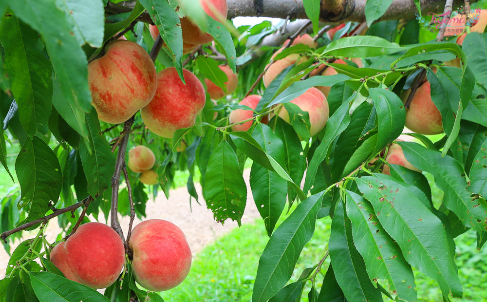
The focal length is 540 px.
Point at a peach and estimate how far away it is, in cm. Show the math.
Location: (121, 81)
Edge pixels: (110, 122), (132, 42)
Apparent size = sqrt((132 - 110)^2 + (122 - 42)^2) = 83 px
Physical size ≈ 8.4 cm
Distance from the camera = focal length * physical size / apparent size = 540 * 8.4 / 83 = 54.7 cm
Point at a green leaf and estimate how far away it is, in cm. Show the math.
Location: (413, 229)
Edge pixels: (371, 176), (460, 296)
Apparent size = sqrt((460 - 371)^2 + (296 - 176)^2) = 149 px
Physical size ≈ 12.9 cm
Distance from the camera = focal length * physical size / apparent size = 540 * 12.9 / 149 = 46.8 cm
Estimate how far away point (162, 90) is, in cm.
61.3
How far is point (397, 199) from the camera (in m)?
0.477
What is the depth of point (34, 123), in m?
0.441
